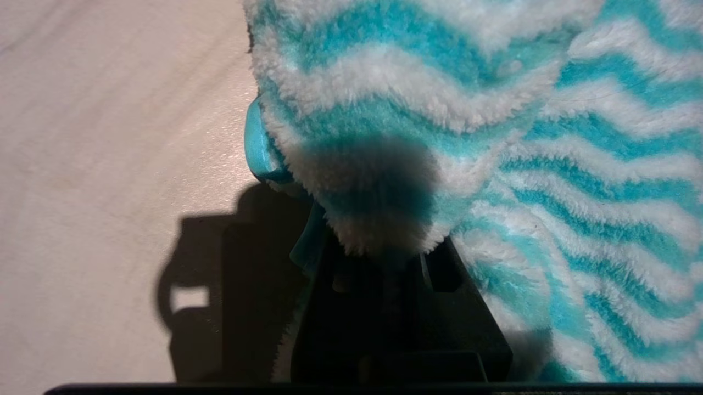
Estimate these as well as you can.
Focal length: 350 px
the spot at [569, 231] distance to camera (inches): 5
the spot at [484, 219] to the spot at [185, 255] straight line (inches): 4
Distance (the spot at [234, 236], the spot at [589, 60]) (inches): 5
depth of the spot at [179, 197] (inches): 5
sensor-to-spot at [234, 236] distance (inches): 5
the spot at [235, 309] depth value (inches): 5
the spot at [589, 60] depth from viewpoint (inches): 5
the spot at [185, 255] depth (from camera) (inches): 5
